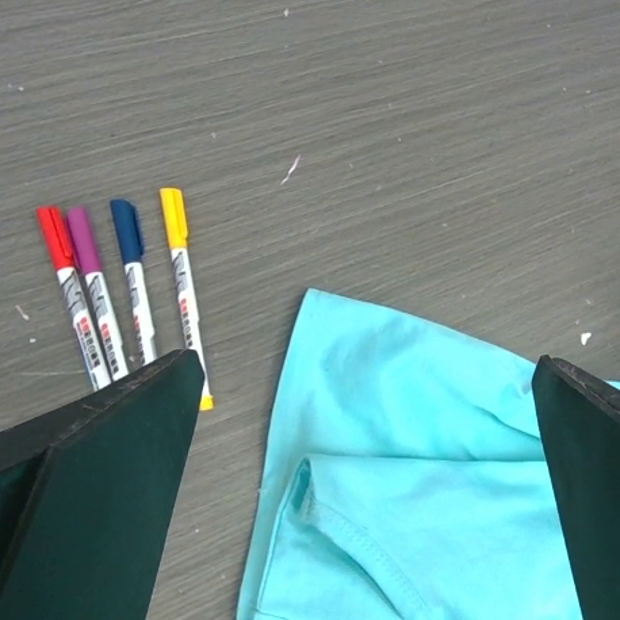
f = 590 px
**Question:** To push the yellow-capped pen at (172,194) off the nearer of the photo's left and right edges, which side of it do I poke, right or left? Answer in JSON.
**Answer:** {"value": "right"}

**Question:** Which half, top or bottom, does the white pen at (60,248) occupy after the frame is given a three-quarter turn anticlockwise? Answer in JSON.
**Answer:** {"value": "top"}

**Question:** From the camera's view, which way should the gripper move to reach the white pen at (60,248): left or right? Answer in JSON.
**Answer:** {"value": "left"}

